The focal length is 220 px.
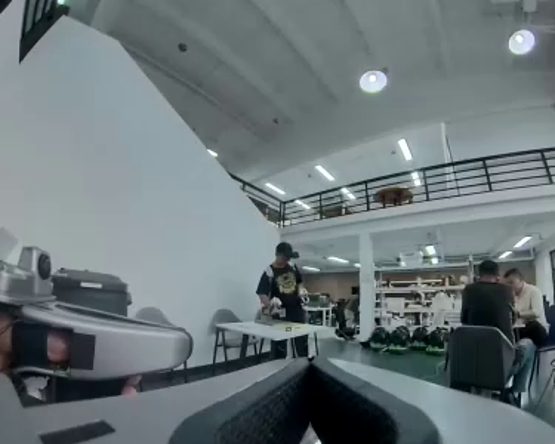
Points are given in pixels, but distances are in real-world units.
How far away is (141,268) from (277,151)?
5258 millimetres

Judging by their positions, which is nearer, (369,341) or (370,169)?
(369,341)

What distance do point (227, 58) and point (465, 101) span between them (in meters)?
5.135

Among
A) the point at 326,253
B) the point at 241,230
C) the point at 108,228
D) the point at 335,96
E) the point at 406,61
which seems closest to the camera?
the point at 108,228

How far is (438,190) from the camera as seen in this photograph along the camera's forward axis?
3.689m

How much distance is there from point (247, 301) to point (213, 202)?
1.380 meters

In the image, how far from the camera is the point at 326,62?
4.287 meters

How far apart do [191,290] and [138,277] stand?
23.62 inches

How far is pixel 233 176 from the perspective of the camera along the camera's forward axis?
5.211m

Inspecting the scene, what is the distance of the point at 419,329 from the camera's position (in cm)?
293.9

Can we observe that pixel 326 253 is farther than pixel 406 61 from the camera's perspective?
Yes

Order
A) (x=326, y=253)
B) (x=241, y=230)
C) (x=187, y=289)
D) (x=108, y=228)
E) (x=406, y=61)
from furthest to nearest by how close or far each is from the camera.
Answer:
(x=326, y=253) > (x=406, y=61) > (x=241, y=230) > (x=187, y=289) > (x=108, y=228)

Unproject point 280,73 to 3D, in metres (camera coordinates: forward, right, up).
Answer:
(4.688, -0.011, 3.384)

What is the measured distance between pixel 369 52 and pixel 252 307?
5256mm

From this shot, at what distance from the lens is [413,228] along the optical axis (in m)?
3.754

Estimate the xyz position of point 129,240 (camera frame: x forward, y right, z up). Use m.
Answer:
(1.951, -1.398, -0.145)

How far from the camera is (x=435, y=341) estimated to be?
2.550m

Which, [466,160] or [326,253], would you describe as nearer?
[466,160]

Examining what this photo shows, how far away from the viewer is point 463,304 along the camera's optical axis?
128.7cm

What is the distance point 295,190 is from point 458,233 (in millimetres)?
5556

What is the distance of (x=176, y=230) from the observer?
2.353 meters

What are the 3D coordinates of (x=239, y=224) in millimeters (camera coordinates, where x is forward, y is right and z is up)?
(3030, -520, -26)

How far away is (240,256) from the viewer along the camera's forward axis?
296.0 centimetres
